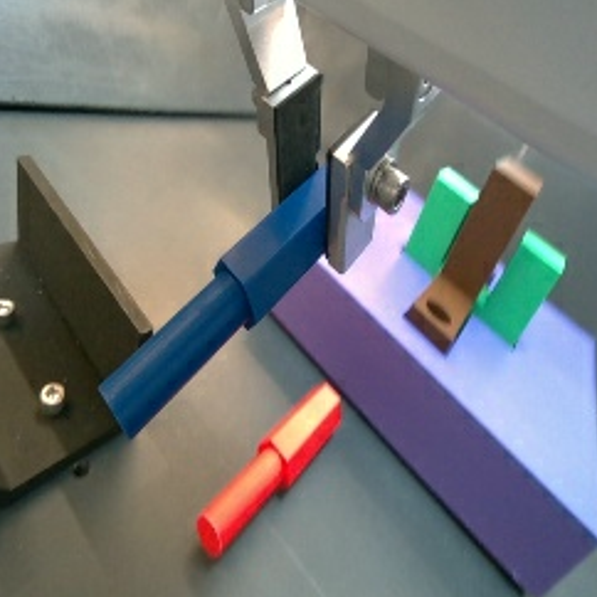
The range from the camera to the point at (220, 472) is 8 in.
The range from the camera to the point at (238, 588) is 7 in.
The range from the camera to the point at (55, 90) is 14 in.
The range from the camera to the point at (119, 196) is 12 in.
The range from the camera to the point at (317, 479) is 9 in.
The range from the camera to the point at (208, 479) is 8 in.
